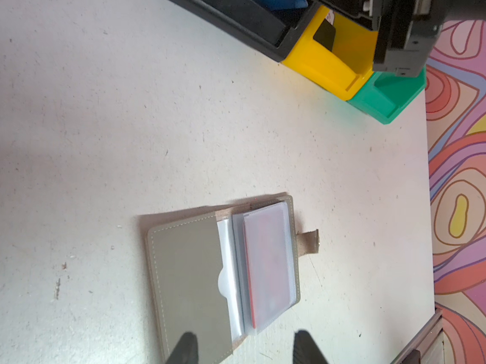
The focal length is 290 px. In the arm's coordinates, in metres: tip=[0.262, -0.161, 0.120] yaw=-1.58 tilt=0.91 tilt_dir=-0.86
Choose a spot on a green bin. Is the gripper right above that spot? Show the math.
Green bin: at (386, 99)
Spot straight below the gripper: (115, 289)
Offset right in the picture ≈ 0.318 m
Offset up in the picture ≈ 0.179 m
Picture right, in the arm's axes = (cos(yaw), sin(yaw)) = (cos(-1.58), sin(-1.58)) = (-0.009, -1.000)
Picture up, in the arm's axes = (-sin(yaw), cos(yaw)) = (1.000, -0.009)
Move = offset right × picture right + offset up × picture up = 0.318 × (-0.009, -1.000) + 0.179 × (1.000, -0.009) = (0.176, -0.320) m
Goal = tip + move = (0.262, -0.161) + (0.176, -0.320) = (0.438, -0.481) m
Length of the move = √(0.176² + (-0.320)²) = 0.365 m
Lined up (within 0.02 m)? 0.365 ≥ 0.02, so no
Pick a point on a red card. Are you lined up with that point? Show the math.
Red card: at (267, 262)
Spot straight below the gripper: (115, 289)
Offset right in the picture ≈ 0.124 m
Offset up in the picture ≈ 0.002 m
Picture right, in the arm's axes = (cos(yaw), sin(yaw)) = (cos(-1.58), sin(-1.58)) = (-0.009, -1.000)
Picture up, in the arm's axes = (-sin(yaw), cos(yaw)) = (1.000, -0.009)
Move = offset right × picture right + offset up × picture up = 0.124 × (-0.009, -1.000) + 0.002 × (1.000, -0.009) = (0.001, -0.124) m
Goal = tip + move = (0.262, -0.161) + (0.001, -0.124) = (0.263, -0.285) m
Length of the move = √(0.001² + (-0.124)²) = 0.124 m
Lined up (within 0.02 m)? 0.124 ≥ 0.02, so no
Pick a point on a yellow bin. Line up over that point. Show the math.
Yellow bin: at (325, 56)
Spot straight below the gripper: (115, 289)
Offset right in the picture ≈ 0.168 m
Offset up in the picture ≈ 0.180 m
Picture right, in the arm's axes = (cos(yaw), sin(yaw)) = (cos(-1.58), sin(-1.58)) = (-0.009, -1.000)
Picture up, in the arm's axes = (-sin(yaw), cos(yaw)) = (1.000, -0.009)
Move = offset right × picture right + offset up × picture up = 0.168 × (-0.009, -1.000) + 0.180 × (1.000, -0.009) = (0.178, -0.170) m
Goal = tip + move = (0.262, -0.161) + (0.178, -0.170) = (0.440, -0.331) m
Length of the move = √(0.178² + (-0.170)²) = 0.246 m
Lined up already (within 0.02 m)? 0.246 ≥ 0.02, so no
